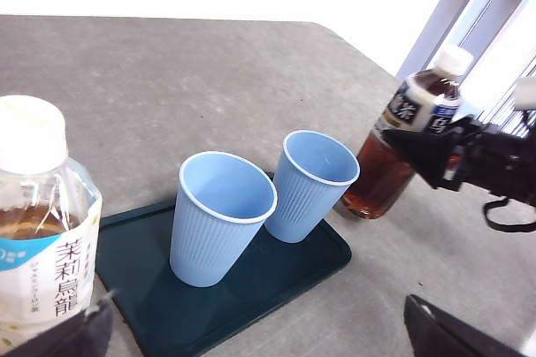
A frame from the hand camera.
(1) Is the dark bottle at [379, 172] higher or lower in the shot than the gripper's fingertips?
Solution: The dark bottle at [379, 172] is higher in the shot.
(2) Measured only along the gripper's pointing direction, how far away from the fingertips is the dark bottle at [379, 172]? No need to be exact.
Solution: Around 35 centimeters to go.
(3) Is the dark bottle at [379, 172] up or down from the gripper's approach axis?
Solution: Go down.
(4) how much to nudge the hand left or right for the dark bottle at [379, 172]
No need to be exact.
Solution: It comes to 14 centimeters to the right.
